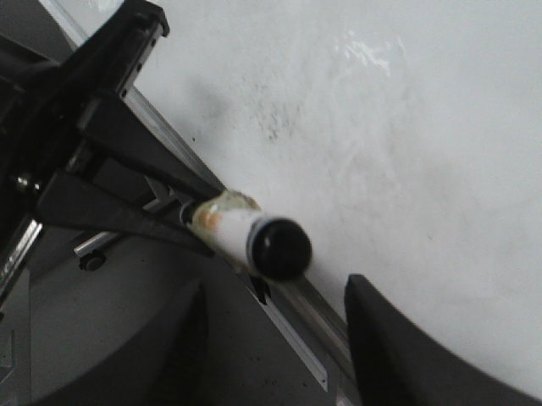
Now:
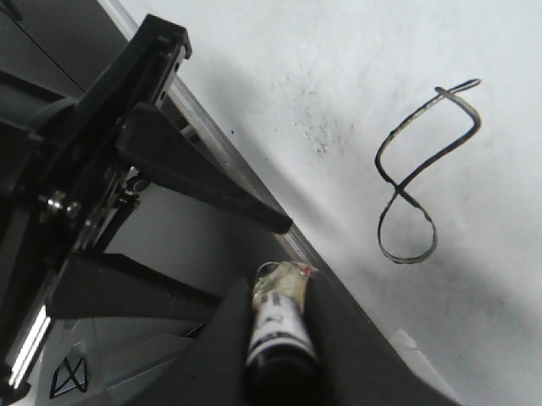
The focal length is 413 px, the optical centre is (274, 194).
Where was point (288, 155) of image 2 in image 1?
[243, 148]
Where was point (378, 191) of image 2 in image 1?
[322, 163]
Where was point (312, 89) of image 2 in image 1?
[264, 83]
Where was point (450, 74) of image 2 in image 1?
[371, 47]
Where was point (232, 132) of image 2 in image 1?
[193, 139]
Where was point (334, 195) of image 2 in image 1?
[284, 175]
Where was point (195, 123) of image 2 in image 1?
[159, 137]
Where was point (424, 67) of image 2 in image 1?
[352, 45]
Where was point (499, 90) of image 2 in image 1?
[409, 51]
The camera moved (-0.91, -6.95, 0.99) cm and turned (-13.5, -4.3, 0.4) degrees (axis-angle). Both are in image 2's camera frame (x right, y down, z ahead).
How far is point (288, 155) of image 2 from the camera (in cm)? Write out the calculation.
Match in image 1: (243, 148)
Lens distortion: small
Without the rotation = (243, 148) rotated by (13.5, 4.3, -0.4) degrees = (273, 45)
Disparity in y = 45 - 155 = -110 px
Pixels from centre = 45 - 194 = -149 px
Depth = (focal length * move down - pixels from centre * move ahead) / disparity = (413 * (-6.95) - (-149) * 0.99) / (-110) = (-2870.35 - (-147.51)) / (-110) = -2722.84 / (-110) = 24.8 cm
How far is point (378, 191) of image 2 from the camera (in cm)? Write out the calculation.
Match in image 1: (322, 163)
Lens distortion: small
Without the rotation = (322, 163) rotated by (13.5, 4.3, -0.4) degrees = (356, 60)
Disparity in y = 60 - 191 = -131 px
Pixels from centre = 60 - 194 = -134 px
Depth = (focal length * move down - pixels from centre * move ahead) / disparity = (413 * (-6.95) - (-134) * 0.99) / (-131) = (-2870.35 - (-132.66)) / (-131) = -2737.69 / (-131) = 20.9 cm
